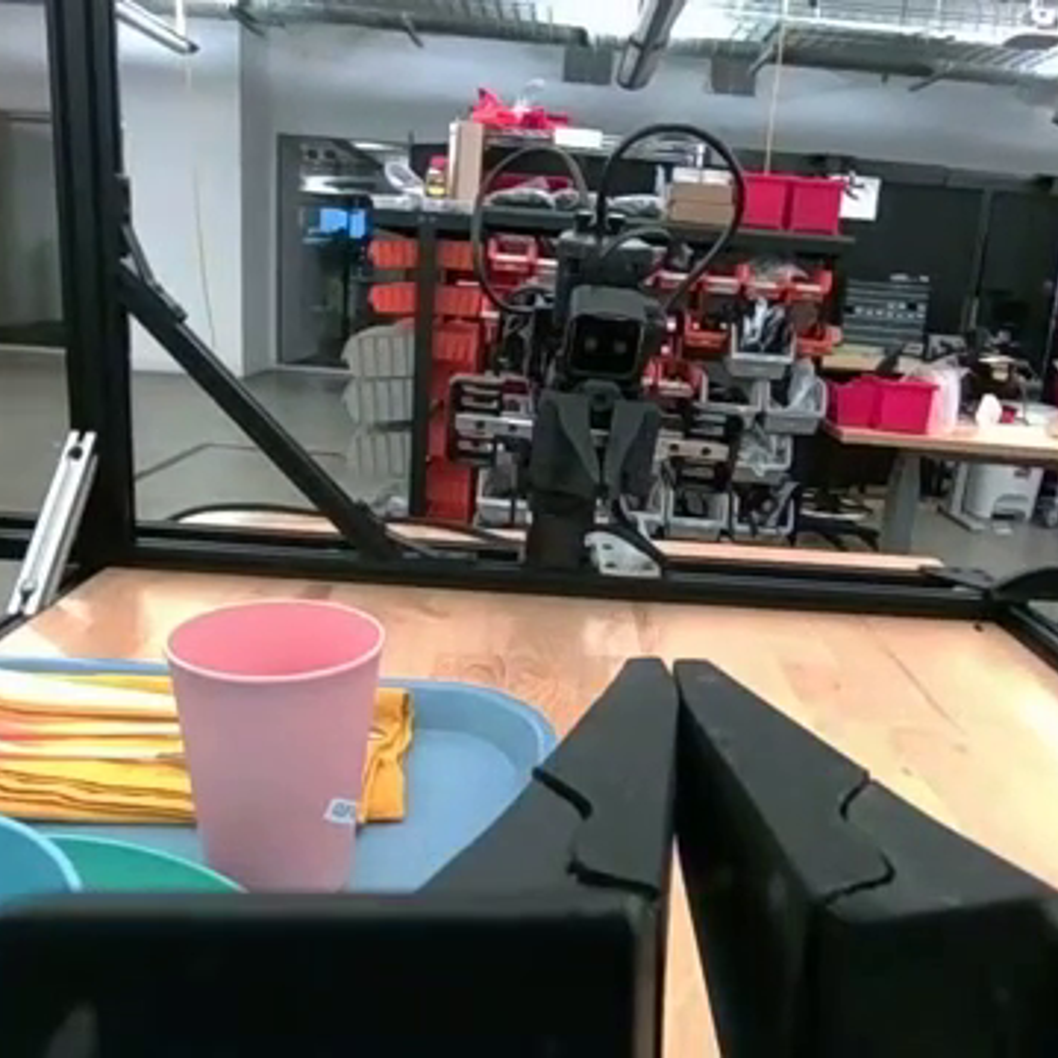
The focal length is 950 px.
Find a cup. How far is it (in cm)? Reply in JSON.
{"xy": [277, 733], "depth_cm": 33.0}
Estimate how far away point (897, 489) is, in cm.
268.9
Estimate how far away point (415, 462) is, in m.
2.672
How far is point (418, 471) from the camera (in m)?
2.676
